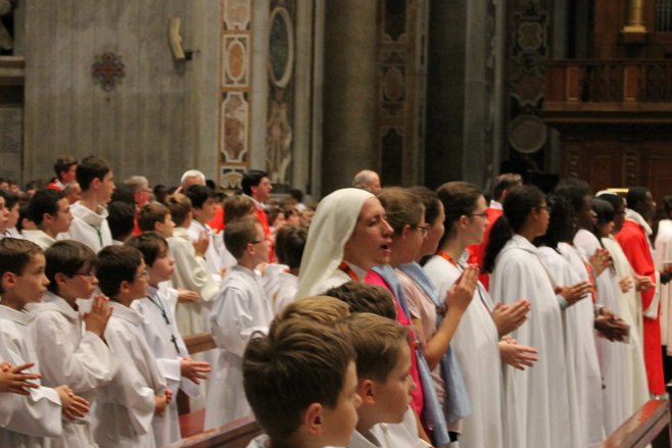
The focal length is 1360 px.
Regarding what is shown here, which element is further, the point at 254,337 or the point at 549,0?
the point at 549,0

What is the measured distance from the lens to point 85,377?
5435 millimetres

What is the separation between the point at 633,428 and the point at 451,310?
33.8 inches

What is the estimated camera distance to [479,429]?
589 centimetres

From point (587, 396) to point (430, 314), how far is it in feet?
11.6

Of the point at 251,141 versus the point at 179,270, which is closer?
the point at 179,270

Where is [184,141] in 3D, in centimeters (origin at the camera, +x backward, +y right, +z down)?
(-1531, -171, -93)

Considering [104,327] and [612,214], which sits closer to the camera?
[104,327]

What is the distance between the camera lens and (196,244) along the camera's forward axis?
9907mm

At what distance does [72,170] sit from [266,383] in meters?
8.48

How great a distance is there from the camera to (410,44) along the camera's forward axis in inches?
834

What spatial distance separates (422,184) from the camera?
821 inches

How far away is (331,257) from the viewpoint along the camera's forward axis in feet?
15.6

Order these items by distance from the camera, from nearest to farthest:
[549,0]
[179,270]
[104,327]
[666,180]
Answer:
[104,327] < [179,270] < [666,180] < [549,0]

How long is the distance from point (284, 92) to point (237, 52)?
1437mm

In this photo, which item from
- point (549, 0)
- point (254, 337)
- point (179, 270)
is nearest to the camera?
point (254, 337)

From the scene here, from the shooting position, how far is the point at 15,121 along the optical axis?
53.4ft

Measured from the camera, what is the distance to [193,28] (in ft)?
50.0

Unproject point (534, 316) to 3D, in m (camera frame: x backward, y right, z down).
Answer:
(-7.50, 1.10, 0.51)

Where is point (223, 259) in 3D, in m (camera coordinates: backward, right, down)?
(-11.10, -0.92, 0.29)

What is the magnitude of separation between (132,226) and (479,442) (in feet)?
11.9

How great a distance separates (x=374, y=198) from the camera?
189 inches

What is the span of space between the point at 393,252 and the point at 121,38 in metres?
10.8
